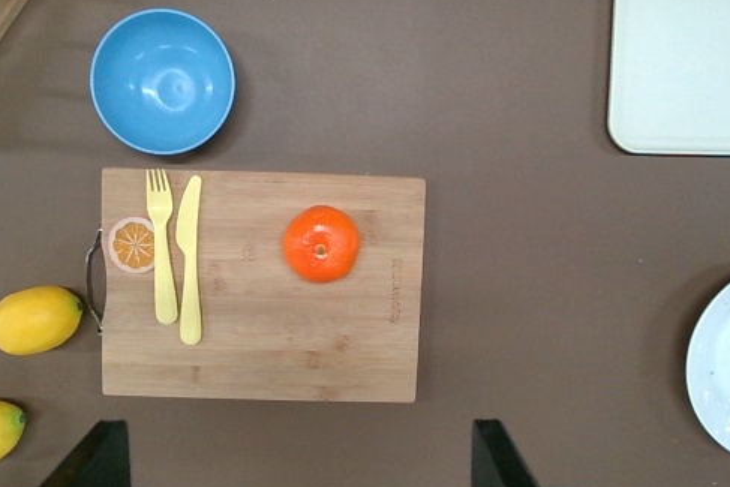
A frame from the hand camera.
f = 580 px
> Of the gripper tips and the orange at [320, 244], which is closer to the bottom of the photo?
The gripper tips.
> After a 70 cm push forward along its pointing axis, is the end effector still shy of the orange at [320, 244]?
Nope.
